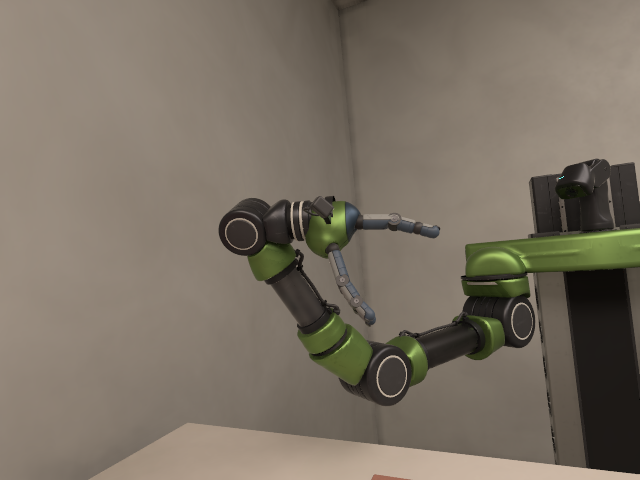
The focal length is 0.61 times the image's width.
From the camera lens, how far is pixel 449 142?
7.210 feet

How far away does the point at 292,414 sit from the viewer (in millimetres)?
1486

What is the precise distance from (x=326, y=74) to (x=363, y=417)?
1896 mm

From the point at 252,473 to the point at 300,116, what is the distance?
1503mm

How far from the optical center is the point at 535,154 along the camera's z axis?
2023 mm

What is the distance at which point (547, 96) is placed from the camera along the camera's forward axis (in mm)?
2004

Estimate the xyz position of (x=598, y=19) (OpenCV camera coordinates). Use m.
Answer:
(1.351, -1.070, 1.918)

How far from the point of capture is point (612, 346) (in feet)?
3.08

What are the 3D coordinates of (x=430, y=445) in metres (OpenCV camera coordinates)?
(0.622, 1.156, 2.224)

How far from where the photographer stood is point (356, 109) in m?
2.42

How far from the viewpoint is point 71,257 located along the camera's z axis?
78.0 centimetres

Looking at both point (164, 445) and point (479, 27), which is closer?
point (164, 445)

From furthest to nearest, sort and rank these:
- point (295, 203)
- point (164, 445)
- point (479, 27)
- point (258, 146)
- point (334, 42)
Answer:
point (334, 42), point (479, 27), point (258, 146), point (164, 445), point (295, 203)

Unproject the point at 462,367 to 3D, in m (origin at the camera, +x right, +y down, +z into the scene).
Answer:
(0.778, 0.696, 2.158)

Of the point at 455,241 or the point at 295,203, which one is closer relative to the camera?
the point at 295,203

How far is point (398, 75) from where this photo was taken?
7.610 feet

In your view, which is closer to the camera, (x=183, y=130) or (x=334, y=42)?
(x=183, y=130)

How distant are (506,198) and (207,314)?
65.74 inches

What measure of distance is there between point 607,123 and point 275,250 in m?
2.04

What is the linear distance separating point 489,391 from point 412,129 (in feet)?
4.92

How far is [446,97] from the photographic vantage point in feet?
7.24

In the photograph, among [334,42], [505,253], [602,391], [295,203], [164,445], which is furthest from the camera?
[334,42]

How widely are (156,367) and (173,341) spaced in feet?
0.25
